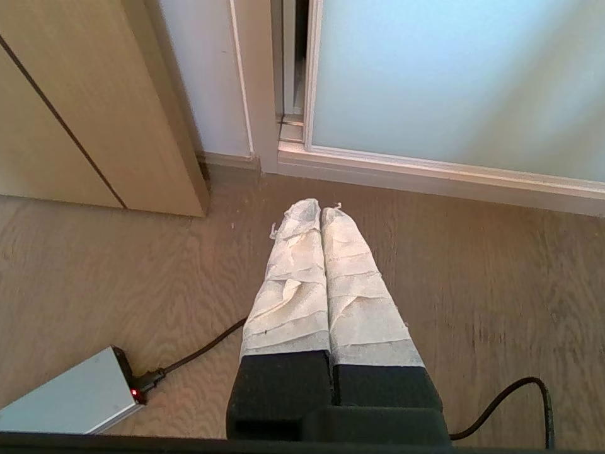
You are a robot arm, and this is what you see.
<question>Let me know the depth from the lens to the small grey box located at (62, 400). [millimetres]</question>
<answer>608</answer>
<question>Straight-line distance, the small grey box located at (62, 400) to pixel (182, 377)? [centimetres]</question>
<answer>18.6</answer>
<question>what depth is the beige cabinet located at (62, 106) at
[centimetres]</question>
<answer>52.0</answer>
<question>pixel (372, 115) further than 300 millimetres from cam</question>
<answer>Yes.</answer>
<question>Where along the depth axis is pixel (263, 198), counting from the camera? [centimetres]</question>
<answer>83.6</answer>
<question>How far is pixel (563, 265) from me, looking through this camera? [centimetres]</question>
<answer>79.4</answer>
